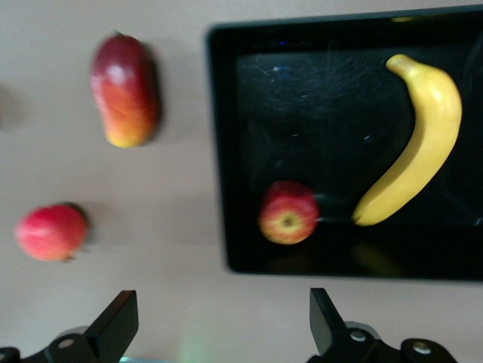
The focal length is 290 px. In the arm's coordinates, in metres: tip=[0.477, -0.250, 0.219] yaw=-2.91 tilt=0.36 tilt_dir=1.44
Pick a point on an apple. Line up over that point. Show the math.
Apple: pixel (289, 211)
Spot straight below the gripper: (258, 160)
Error right in the image ≈ 0.039 m
Error up in the image ≈ -0.037 m
Image right, in the arm's axes = (cos(yaw), sin(yaw)) = (cos(-2.91), sin(-2.91)) = (-0.973, -0.230)
Image up, in the arm's axes = (-sin(yaw), cos(yaw)) = (0.230, -0.973)
Move = error right · image right + error up · image up = 0.039 · (-0.973, -0.230) + (-0.037) · (0.230, -0.973) = (-0.046, 0.027) m
Target = tip + move = (0.477, -0.250) + (-0.046, 0.027) = (0.431, -0.223) m
Length of the move = √((-0.046)² + 0.027²) = 0.053 m
Already lined up (within 0.02 m)? 0.053 ≥ 0.02, so no
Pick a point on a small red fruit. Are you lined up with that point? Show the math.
Small red fruit: pixel (50, 232)
Spot straight below the gripper: (258, 160)
Error right in the image ≈ -0.269 m
Error up in the image ≈ -0.087 m
Image right, in the arm's axes = (cos(yaw), sin(yaw)) = (cos(-2.91), sin(-2.91)) = (-0.973, -0.230)
Image up, in the arm's axes = (-sin(yaw), cos(yaw)) = (0.230, -0.973)
Move = error right · image right + error up · image up = -0.269 · (-0.973, -0.230) + (-0.087) · (0.230, -0.973) = (0.242, 0.147) m
Target = tip + move = (0.477, -0.250) + (0.242, 0.147) = (0.719, -0.103) m
Length of the move = √(0.242² + 0.147²) = 0.283 m
Lined up (within 0.02 m)? 0.283 ≥ 0.02, so no
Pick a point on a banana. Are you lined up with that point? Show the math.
Banana: pixel (432, 88)
Spot straight below the gripper: (258, 160)
Error right in the image ≈ 0.173 m
Error up in the image ≈ 0.089 m
Image right, in the arm's axes = (cos(yaw), sin(yaw)) = (cos(-2.91), sin(-2.91)) = (-0.973, -0.230)
Image up, in the arm's axes = (-sin(yaw), cos(yaw)) = (0.230, -0.973)
Move = error right · image right + error up · image up = 0.173 · (-0.973, -0.230) + 0.089 · (0.230, -0.973) = (-0.148, -0.126) m
Target = tip + move = (0.477, -0.250) + (-0.148, -0.126) = (0.329, -0.376) m
Length of the move = √((-0.148)² + (-0.126)²) = 0.194 m
Lined up (within 0.02 m)? 0.194 ≥ 0.02, so no
